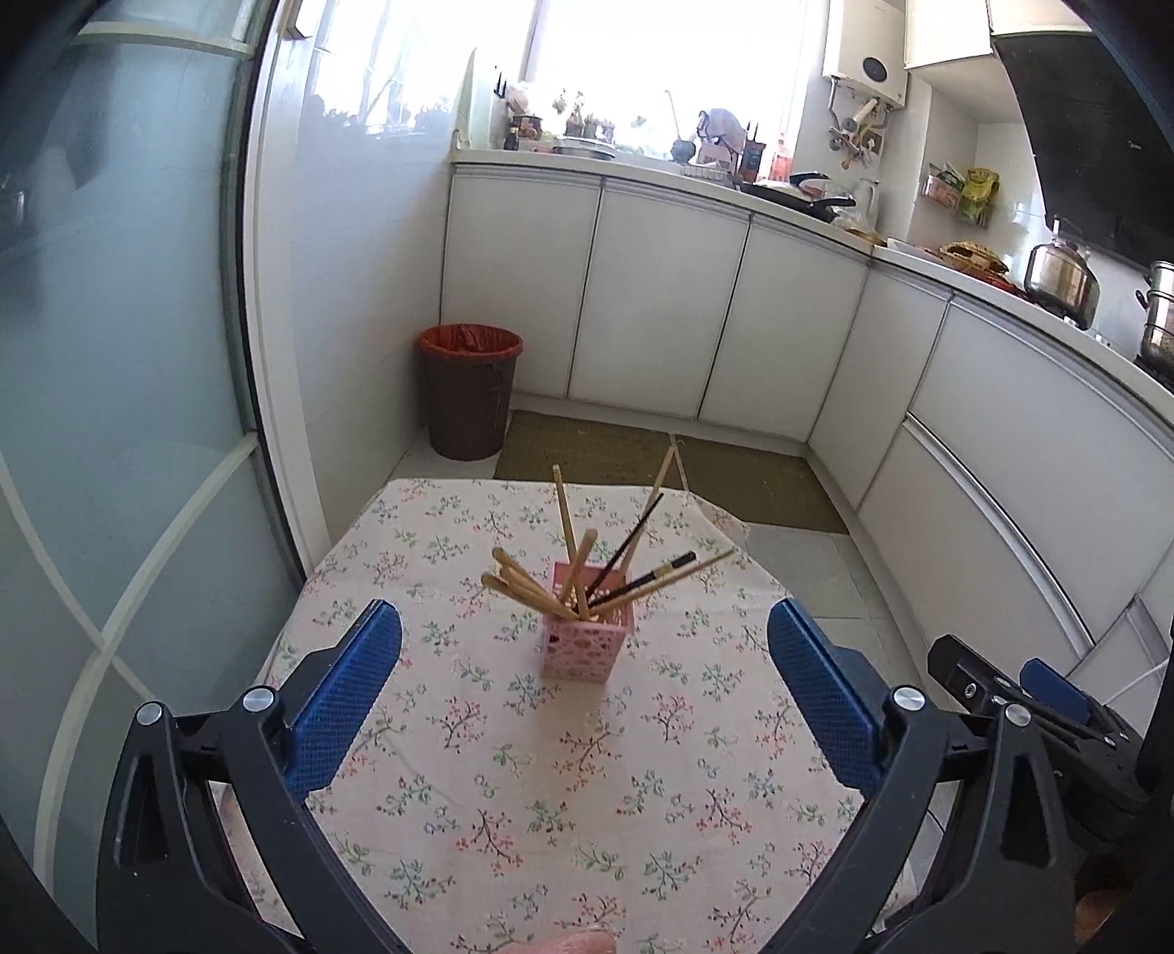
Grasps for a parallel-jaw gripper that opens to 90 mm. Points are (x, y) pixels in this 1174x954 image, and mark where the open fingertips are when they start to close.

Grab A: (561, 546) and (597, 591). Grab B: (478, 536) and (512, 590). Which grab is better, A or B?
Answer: A

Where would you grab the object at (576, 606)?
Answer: [[539, 568], [608, 547]]

